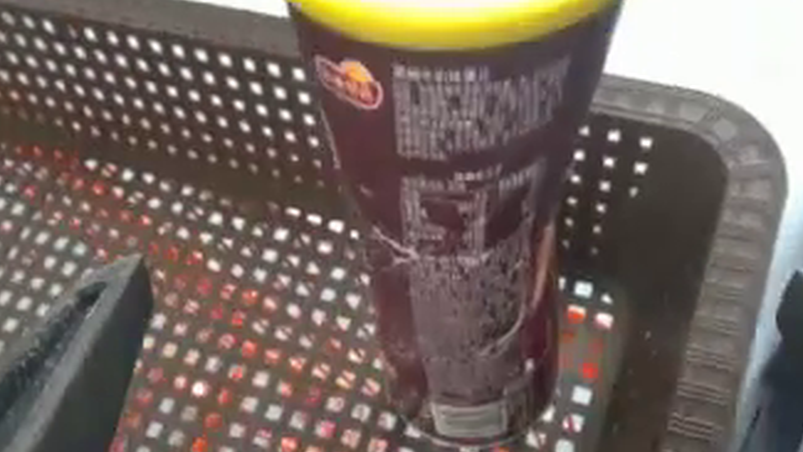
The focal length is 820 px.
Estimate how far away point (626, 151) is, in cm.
29.1
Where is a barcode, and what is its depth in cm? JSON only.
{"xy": [463, 423], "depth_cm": 28.0}
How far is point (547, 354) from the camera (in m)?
0.273
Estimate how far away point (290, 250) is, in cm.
36.6
